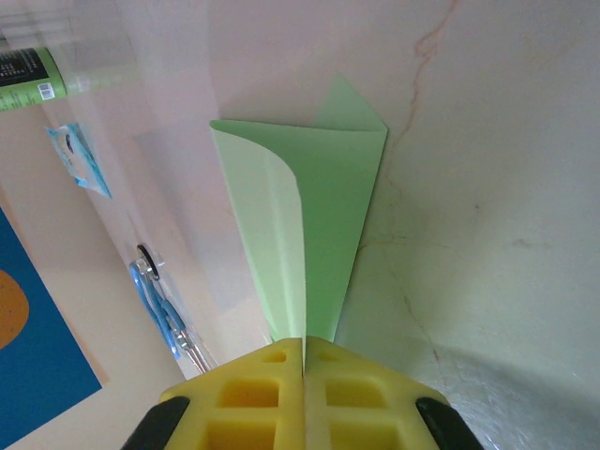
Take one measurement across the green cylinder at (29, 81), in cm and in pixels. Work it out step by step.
Real size ≈ 5.1 cm
Opposite edges: (24, 49), (33, 104)
Apparent size = sqrt((33 - 24)^2 + (104 - 49)^2) = 56 px
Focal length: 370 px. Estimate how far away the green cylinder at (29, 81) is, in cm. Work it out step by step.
Depth = focal length * real size / apparent size = 370 * 5.1 / 56 = 33.7 cm
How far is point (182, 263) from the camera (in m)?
0.29
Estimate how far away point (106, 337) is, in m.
0.66
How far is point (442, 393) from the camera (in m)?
0.10
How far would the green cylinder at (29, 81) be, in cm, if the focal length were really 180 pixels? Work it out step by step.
Depth = focal length * real size / apparent size = 180 * 5.1 / 56 = 16.4 cm
